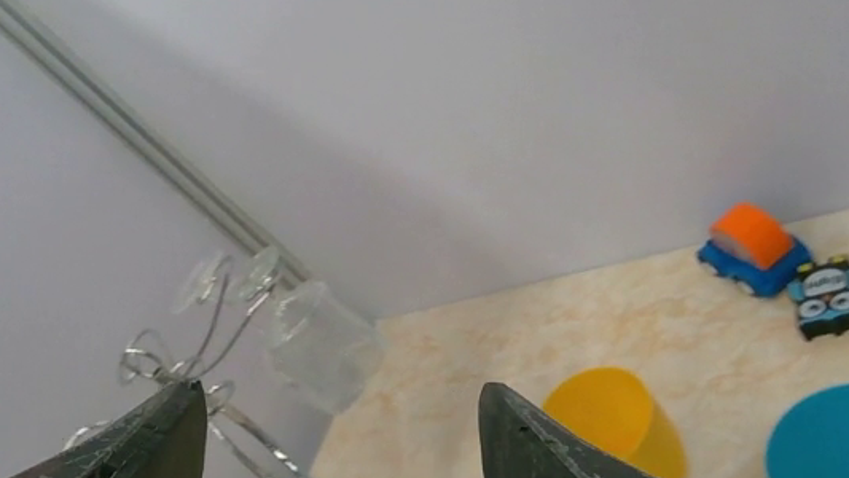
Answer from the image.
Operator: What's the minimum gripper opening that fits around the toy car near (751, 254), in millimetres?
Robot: 78
